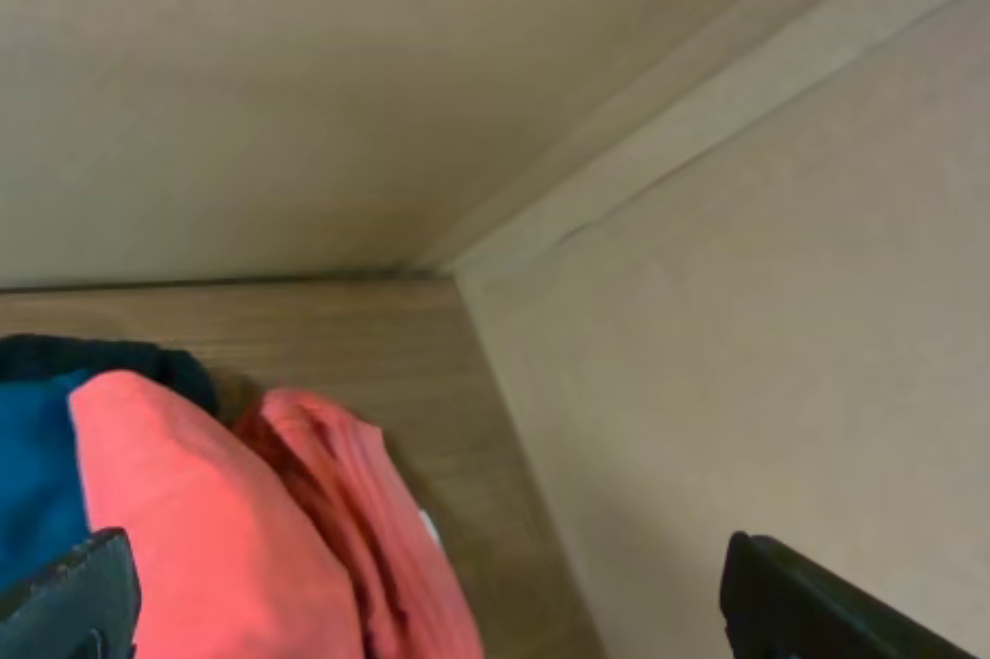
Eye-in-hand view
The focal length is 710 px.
The vertical component of the red fabric at (246, 636)'s offset from the gripper axis, in the wrist image, is 0.10 m down.
Measured against the claw, the red garment at (325, 451) lies left.
The camera sees the red fabric at (246, 636) at a depth of 0.21 m.
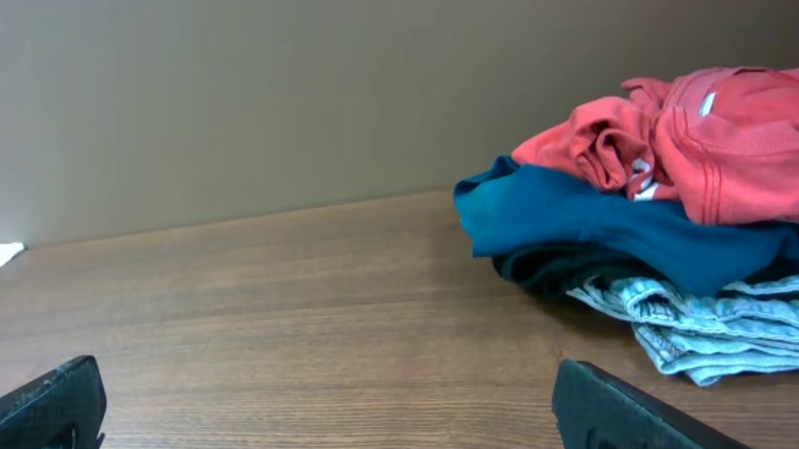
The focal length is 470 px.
Measured against the claw, the red garment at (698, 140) lies right.
The camera sees the red garment at a depth of 0.30 m.
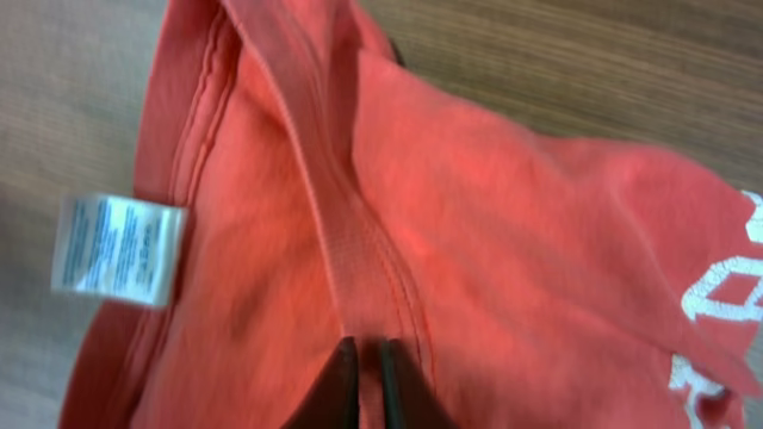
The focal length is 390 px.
Measured against the claw, the red garment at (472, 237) lies right.
The camera sees the red garment at a depth of 0.15 m.
